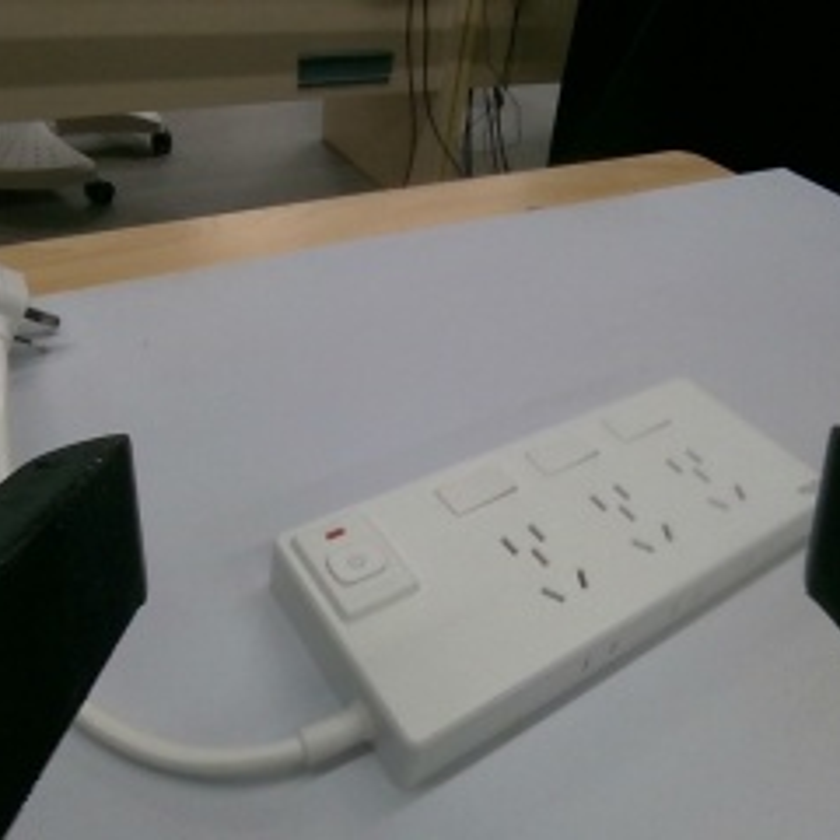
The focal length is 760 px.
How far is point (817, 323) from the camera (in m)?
0.461
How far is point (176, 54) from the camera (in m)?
1.366
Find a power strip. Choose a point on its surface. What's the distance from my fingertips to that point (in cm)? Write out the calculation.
Where the fingertips would meet: at (460, 470), depth: about 11.4 cm
Power strip: at (470, 593), depth: about 24.7 cm
Forward = object depth - fingertip depth = 24.7 - 11.4 = 13.3 cm
Right of the fingertips: about 1.5 cm
Down from the fingertips: about 4.9 cm
Total distance = sqrt(forward^2 + right^2 + down^2) = sqrt(13.3^2 + 1.5^2 + 4.9^2) = 14.3 cm
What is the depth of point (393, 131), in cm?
187.9
